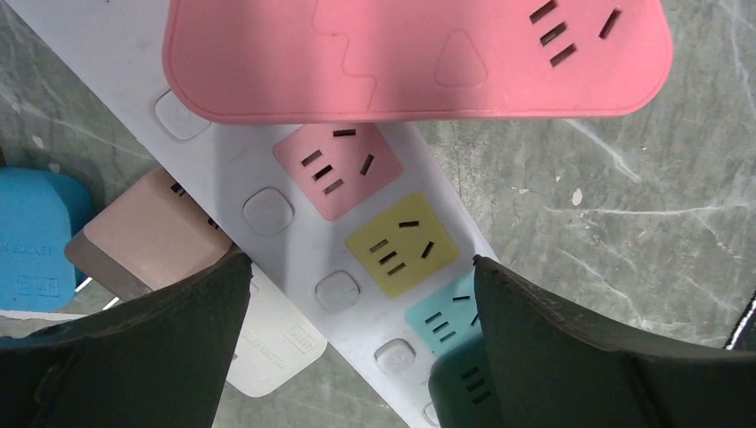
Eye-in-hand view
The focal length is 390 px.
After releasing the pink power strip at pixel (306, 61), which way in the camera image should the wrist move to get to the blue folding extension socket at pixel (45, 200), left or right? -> Left
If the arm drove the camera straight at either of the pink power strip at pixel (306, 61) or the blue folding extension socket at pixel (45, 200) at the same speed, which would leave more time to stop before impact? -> The blue folding extension socket
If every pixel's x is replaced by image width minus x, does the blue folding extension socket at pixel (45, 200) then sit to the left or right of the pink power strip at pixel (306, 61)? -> Right
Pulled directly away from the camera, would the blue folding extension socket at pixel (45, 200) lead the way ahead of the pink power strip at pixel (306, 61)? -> Yes
